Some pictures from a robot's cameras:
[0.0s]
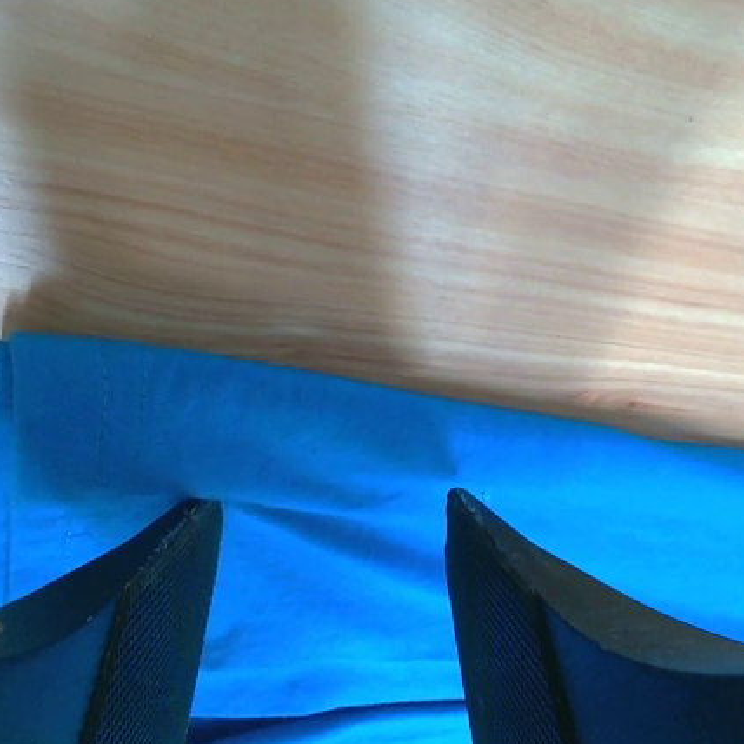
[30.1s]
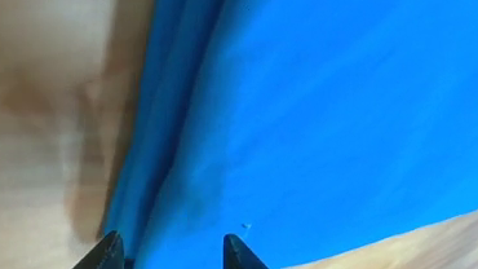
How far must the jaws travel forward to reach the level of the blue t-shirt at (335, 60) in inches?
1.9 in
